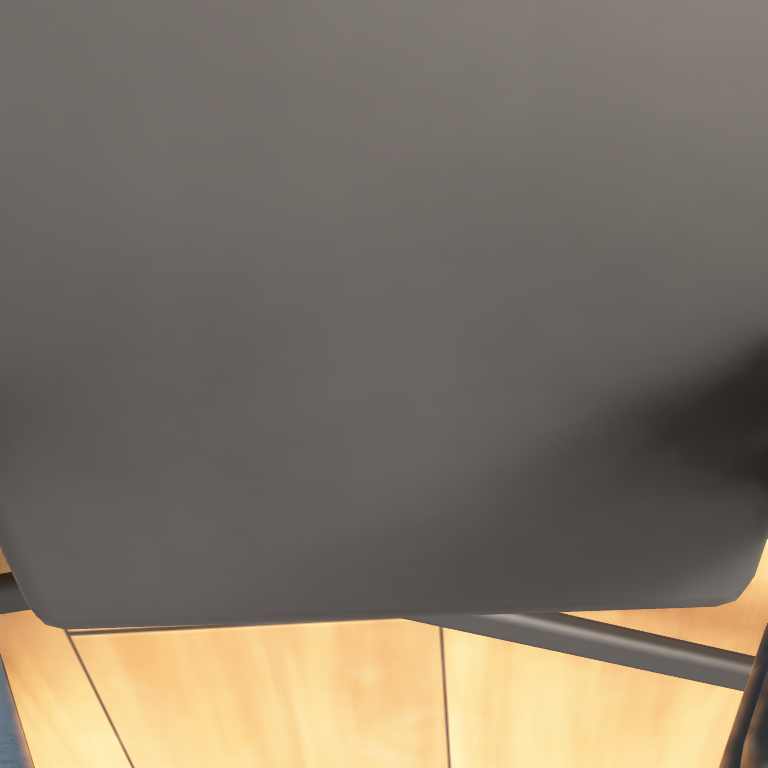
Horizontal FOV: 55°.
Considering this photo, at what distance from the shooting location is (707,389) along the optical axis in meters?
0.101

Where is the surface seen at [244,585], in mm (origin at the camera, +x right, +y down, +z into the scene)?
(-23, 34, 122)

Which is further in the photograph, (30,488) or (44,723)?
(44,723)

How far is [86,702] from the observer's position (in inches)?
10.98

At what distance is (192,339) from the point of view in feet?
0.316

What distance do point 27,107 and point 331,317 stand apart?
0.135ft

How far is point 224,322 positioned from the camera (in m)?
0.095

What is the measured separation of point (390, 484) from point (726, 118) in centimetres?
6.5

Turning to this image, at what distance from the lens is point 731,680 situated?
9.10 inches

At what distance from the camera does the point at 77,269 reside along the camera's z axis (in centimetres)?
9.1

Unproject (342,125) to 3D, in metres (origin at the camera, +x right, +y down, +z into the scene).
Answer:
(-0.005, -0.029, 0.081)

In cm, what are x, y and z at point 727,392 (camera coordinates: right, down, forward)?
(4.7, 0.1, 10.2)

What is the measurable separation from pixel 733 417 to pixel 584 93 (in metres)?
0.052

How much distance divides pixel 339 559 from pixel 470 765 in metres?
0.227

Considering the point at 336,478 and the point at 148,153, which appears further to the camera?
the point at 336,478

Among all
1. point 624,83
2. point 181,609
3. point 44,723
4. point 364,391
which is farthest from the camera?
point 44,723

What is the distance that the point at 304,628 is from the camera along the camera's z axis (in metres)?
0.255

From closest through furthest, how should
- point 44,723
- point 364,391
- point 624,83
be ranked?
point 624,83
point 364,391
point 44,723

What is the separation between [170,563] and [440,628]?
0.156m

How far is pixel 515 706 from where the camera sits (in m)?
0.279

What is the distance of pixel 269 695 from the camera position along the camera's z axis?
10.87 inches

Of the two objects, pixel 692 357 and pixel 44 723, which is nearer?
pixel 692 357
